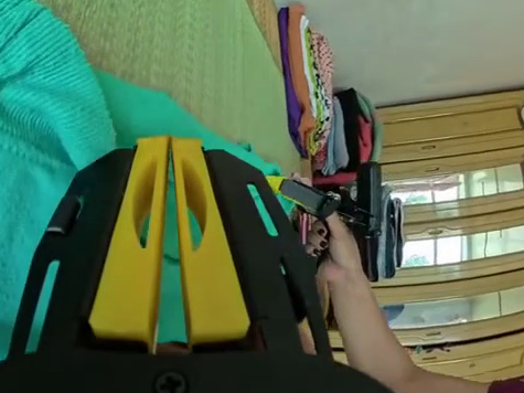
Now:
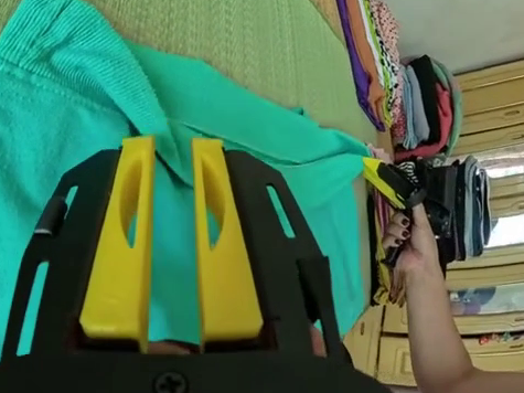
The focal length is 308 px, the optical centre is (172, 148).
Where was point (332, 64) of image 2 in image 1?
[271, 94]
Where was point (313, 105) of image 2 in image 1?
[255, 136]
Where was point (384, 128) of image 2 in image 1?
[307, 156]
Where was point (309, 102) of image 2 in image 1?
[252, 133]
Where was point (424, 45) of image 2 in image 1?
[351, 79]
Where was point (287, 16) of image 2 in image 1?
[240, 43]
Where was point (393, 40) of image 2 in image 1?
[328, 74]
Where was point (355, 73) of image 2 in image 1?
[289, 102]
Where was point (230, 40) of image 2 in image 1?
[190, 68]
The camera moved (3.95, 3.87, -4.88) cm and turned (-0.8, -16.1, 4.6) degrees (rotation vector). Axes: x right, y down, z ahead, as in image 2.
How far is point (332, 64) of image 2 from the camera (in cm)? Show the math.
Match in image 1: (271, 94)
Lens distortion: too large to triangulate
Depth ≈ 76.2 cm
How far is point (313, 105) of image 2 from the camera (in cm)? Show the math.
Match in image 1: (255, 136)
Lens distortion: too large to triangulate
Depth ≈ 60.0 cm
